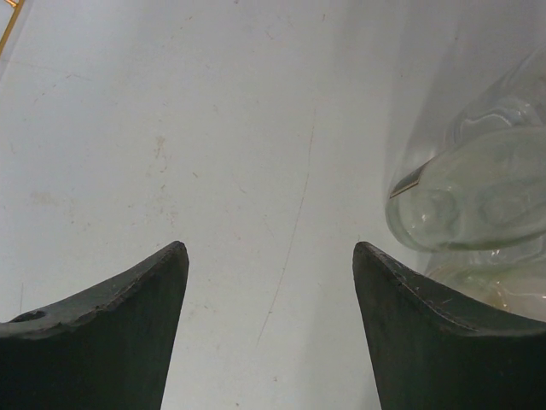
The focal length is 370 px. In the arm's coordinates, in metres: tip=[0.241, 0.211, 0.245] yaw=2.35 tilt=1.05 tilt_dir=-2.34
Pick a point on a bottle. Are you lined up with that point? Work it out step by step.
Bottle: at (496, 191)
Where the gripper would land if lowered vertically: (284, 261)
Offset right in the image ≈ 0.136 m
Offset up in the image ≈ 0.038 m
Image right, in the arm's axes = (cos(yaw), sin(yaw)) = (cos(2.35), sin(2.35)) = (-0.703, 0.711)
Image up, in the arm's axes = (-sin(yaw), cos(yaw)) = (-0.711, -0.703)
Move = offset right * image right + offset up * image up = 0.136 * (-0.703, 0.711) + 0.038 * (-0.711, -0.703) = (-0.123, 0.070) m
Target = tip + move = (0.241, 0.211) + (-0.123, 0.070) = (0.118, 0.281) m
Distance to move = sqrt((-0.123)^2 + 0.070^2) = 0.142 m
Lined up (within 0.02 m)? 0.142 >= 0.02, so no
